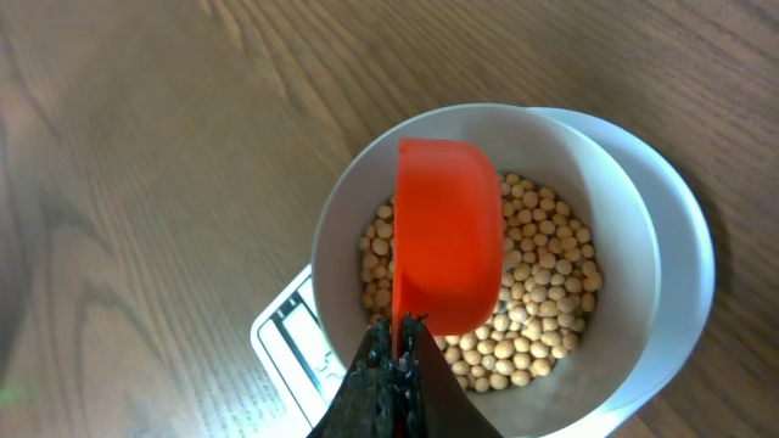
For a 2 in opening, is the scoop at x=447, y=194 narrow enough? Answer: Yes.
how long is the scoop at x=447, y=194 Answer: 2.2 in.
Say the depth of the bowl at x=537, y=147. Answer: 6.4 in.
